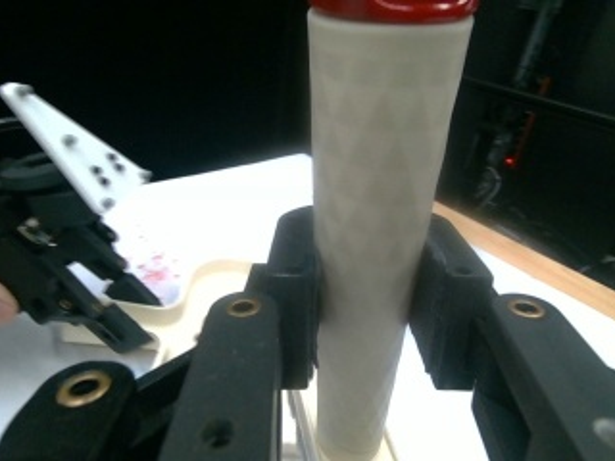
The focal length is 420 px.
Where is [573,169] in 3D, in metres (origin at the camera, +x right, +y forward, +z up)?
(1.071, 1.623, 0.243)

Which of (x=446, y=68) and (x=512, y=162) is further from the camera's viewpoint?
(x=512, y=162)

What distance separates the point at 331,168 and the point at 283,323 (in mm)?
30

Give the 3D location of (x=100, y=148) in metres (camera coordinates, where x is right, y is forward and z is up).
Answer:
(-0.116, 0.239, 0.046)

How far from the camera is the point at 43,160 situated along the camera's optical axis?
234 mm

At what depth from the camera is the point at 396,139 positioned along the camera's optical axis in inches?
2.62

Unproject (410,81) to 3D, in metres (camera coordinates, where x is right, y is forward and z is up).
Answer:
(0.015, 0.062, 0.022)

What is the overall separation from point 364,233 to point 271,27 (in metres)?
1.341

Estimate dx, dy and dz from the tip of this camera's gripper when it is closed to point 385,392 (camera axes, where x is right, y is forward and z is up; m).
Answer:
(0.007, 0.001, -0.038)

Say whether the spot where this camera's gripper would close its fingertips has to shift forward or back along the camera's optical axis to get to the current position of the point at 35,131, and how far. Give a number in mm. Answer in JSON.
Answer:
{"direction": "forward", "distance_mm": 88}

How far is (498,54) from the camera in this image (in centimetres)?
163.4

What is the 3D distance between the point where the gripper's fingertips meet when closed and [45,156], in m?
0.206

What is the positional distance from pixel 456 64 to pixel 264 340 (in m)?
0.052

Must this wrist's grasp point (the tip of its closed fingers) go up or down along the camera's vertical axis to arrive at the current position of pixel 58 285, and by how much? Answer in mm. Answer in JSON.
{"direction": "down", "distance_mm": 26}

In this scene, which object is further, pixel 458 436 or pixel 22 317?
pixel 22 317

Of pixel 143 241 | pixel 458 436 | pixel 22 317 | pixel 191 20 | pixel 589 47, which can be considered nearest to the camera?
pixel 458 436

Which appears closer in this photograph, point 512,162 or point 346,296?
point 346,296

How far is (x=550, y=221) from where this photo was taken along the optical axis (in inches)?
69.10

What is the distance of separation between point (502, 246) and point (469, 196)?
4.685ft

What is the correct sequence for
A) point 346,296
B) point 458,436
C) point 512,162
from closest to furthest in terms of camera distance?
point 346,296 → point 458,436 → point 512,162

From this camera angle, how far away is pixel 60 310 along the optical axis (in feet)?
0.810

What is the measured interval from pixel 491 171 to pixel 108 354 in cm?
186.2

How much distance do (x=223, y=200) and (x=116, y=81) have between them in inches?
22.45

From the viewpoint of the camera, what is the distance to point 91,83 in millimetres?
864

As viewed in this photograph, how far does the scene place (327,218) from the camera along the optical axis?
0.262 feet

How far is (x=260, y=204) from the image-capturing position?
1.708 ft

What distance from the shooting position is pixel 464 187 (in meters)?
1.796
